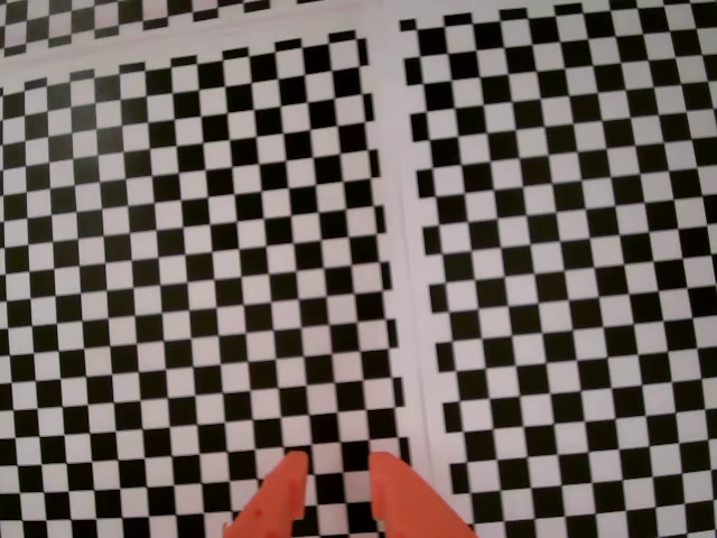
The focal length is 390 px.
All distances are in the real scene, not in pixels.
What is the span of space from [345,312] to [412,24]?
2.66 inches

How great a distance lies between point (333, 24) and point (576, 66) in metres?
0.06

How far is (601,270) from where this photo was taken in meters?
0.09

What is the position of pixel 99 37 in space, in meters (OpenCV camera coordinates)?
(-0.061, -0.056, 0.091)

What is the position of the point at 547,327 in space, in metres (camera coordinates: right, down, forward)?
(0.043, 0.012, 0.087)

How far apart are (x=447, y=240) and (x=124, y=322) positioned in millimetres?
76

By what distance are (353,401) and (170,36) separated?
95 millimetres

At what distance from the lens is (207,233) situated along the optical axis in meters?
0.09

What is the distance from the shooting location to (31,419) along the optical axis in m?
0.09

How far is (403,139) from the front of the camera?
0.290 feet

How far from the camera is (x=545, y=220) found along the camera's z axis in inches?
3.45

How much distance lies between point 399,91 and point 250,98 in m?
0.03

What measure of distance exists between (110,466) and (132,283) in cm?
4.2

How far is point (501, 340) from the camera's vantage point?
8.8cm

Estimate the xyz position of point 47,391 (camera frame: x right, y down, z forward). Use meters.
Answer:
(-0.071, 0.027, 0.089)

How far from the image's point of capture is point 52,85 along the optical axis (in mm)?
92

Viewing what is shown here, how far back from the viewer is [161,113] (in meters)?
0.09

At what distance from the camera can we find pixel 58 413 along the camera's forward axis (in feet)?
0.29
